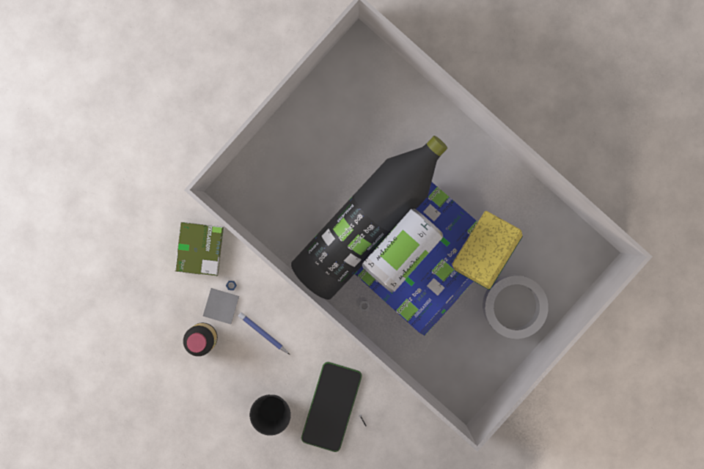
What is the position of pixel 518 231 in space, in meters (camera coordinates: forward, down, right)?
(2.278, -0.004, 0.263)

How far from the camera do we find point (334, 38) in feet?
7.60

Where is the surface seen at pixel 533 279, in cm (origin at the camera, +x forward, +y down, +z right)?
(241.8, 7.6, 30.4)

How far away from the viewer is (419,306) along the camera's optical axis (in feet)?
7.62

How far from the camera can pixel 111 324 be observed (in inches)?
95.34

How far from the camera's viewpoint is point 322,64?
241.1cm

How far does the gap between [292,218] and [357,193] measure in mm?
182

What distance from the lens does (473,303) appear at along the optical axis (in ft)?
7.93

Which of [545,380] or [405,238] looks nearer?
[405,238]

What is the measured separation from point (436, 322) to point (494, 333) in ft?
0.37

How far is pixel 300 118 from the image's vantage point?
7.916 ft

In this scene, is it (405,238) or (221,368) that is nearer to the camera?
(405,238)

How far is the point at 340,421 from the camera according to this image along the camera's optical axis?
241.6 centimetres

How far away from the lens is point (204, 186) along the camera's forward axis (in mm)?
2362

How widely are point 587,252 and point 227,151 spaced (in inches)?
24.92

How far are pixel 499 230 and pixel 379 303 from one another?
260 millimetres
